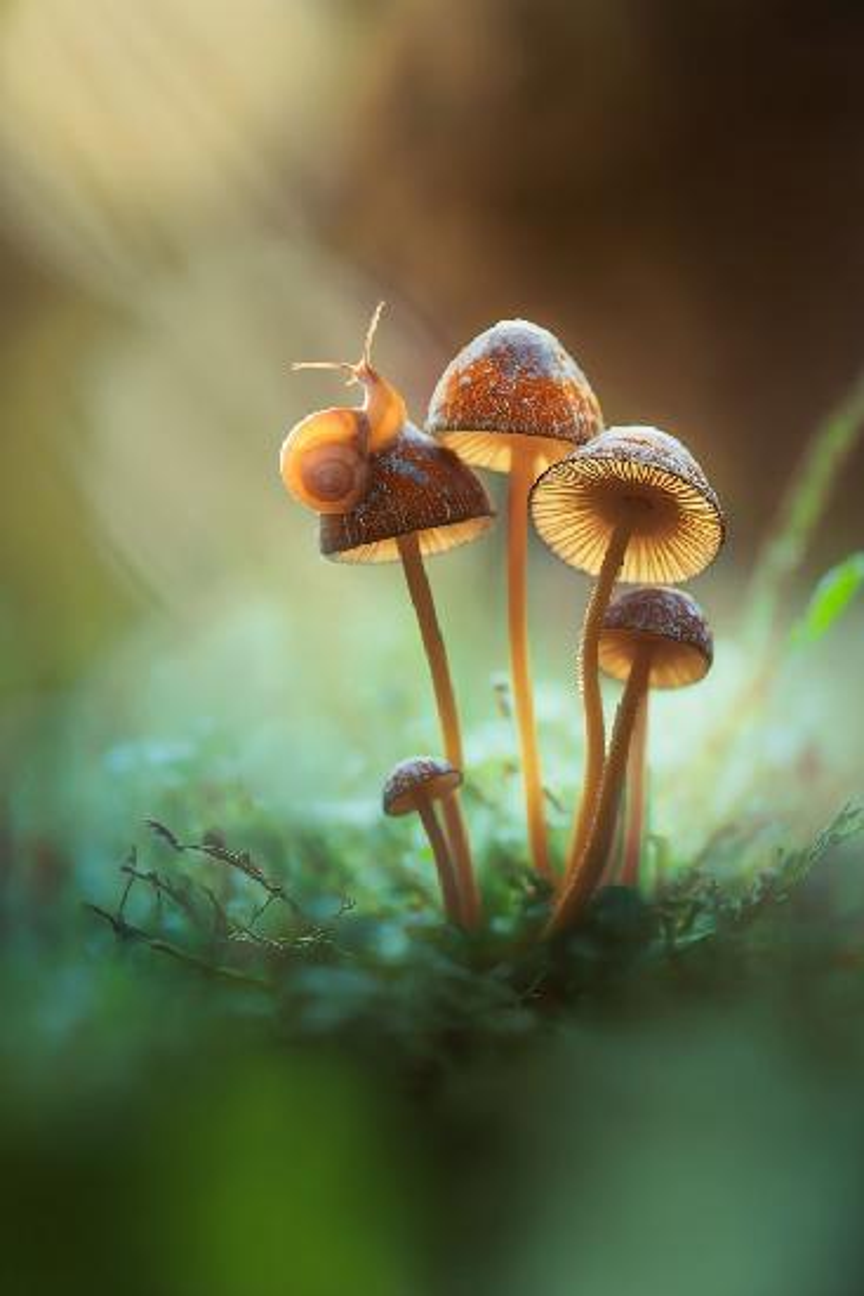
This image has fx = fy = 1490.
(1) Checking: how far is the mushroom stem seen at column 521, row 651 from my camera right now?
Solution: 5.3 in.
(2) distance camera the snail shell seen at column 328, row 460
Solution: 4.7 in.
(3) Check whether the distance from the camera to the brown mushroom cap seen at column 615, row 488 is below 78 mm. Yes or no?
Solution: No.
